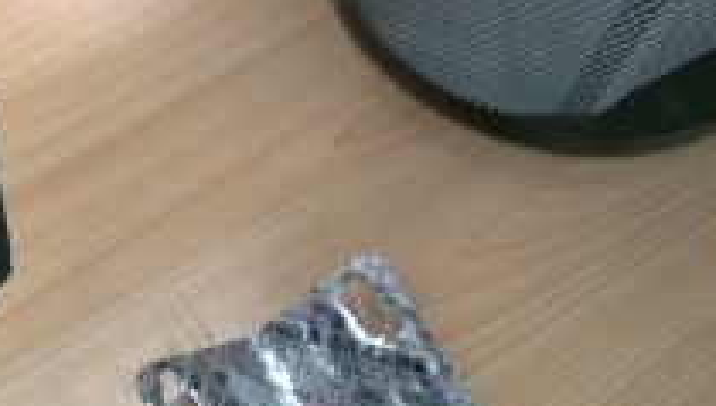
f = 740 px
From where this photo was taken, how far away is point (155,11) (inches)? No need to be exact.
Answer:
10 in.
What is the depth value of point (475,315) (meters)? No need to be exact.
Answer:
0.23 m.
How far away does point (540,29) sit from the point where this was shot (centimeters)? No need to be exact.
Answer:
20 cm.
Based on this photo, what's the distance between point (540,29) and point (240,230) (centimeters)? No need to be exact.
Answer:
11 cm.
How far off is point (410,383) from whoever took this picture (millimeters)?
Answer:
193 mm.
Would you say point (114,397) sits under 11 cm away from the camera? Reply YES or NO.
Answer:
NO.
